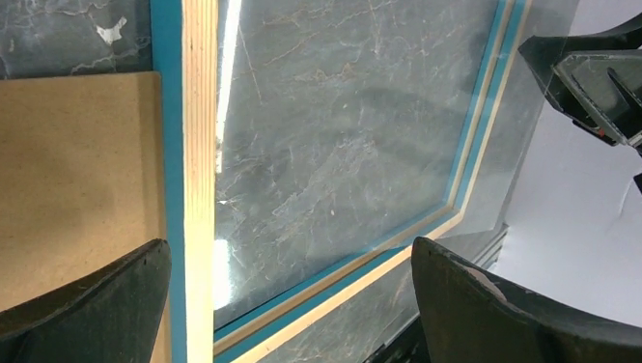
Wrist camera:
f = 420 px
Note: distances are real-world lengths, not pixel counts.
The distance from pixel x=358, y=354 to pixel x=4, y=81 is 40.1 cm.
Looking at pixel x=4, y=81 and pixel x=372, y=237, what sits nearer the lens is pixel x=4, y=81.
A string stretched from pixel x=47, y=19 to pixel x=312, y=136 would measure 14.3 cm.
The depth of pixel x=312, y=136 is 23.9 cm.
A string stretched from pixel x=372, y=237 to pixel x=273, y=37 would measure 20.4 cm.
